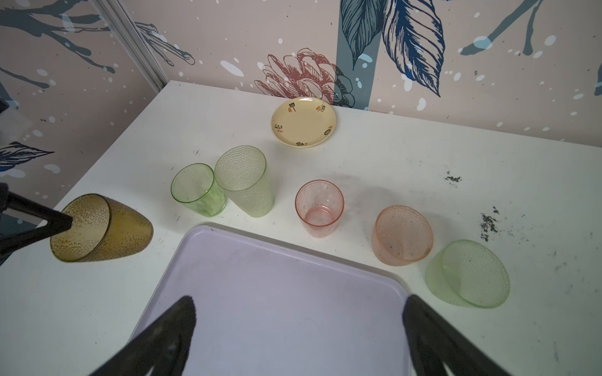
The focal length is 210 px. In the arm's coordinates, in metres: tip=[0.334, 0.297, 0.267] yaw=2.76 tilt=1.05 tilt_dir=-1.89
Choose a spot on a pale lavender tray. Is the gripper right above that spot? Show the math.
Pale lavender tray: pixel (295, 314)
Where the gripper would land: (319, 325)
Gap right in the picture ≈ -0.033 m
Gap up in the picture ≈ 0.014 m
Picture right, in the arm's axes = (cos(yaw), sin(yaw)) = (cos(2.76), sin(2.76)) = (-0.928, 0.372)
Picture up, in the arm's axes = (-sin(yaw), cos(yaw)) = (-0.372, -0.928)
Move = gap right × picture right + gap up × picture up = -0.033 × (-0.928, 0.372) + 0.014 × (-0.372, -0.928) = (0.025, -0.025) m
Target = tip + move = (0.334, 0.297) + (0.025, -0.025) = (0.359, 0.272) m
Distance to move = √(0.025² + (-0.025)²) = 0.035 m
Lined up (within 0.02 m)? 0.035 ≥ 0.02, so no
